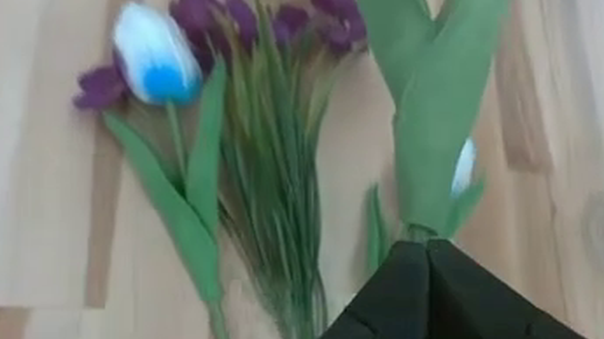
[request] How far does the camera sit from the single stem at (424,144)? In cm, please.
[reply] Approximately 11.5 cm.
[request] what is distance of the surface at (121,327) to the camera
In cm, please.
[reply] Approximately 25.3 cm.
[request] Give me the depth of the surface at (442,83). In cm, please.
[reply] Approximately 11.7 cm.
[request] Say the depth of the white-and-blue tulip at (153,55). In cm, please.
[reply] Approximately 26.0 cm.
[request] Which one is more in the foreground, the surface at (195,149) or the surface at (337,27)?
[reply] The surface at (195,149).
